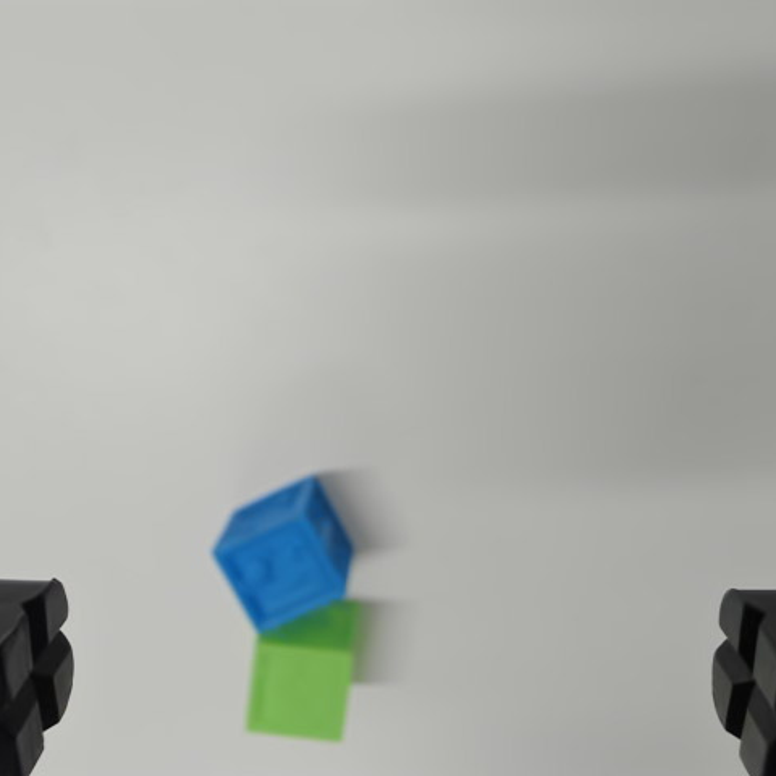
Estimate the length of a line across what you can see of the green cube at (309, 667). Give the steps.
Actual size ≈ 5.2 cm
Edge pixels: (255, 661), (352, 672)
Apparent size = √((352 − 255)² + (672 − 661)²) = 98 px
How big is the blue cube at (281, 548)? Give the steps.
Actual size ≈ 7.0 cm
Edge pixels: (257, 499), (313, 610)
Apparent size = √((313 − 257)² + (610 − 499)²) = 124 px
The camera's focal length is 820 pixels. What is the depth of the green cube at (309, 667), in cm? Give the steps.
Distance from the camera = focal length × actual size ÷ apparent size = 820 × 5.2 ÷ 98 = 43.5 cm
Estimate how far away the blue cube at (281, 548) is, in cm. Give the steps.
Distance from the camera = focal length × actual size ÷ apparent size = 820 × 7.0 ÷ 124 = 46.3 cm
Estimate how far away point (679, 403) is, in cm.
45.8
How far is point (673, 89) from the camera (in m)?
0.42
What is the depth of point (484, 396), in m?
0.46
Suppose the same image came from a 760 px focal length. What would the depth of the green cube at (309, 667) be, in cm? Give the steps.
Distance from the camera = focal length × actual size ÷ apparent size = 760 × 5.2 ÷ 98 = 40.3 cm
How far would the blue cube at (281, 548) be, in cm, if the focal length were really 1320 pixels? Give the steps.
Distance from the camera = focal length × actual size ÷ apparent size = 1320 × 7.0 ÷ 124 = 74.5 cm
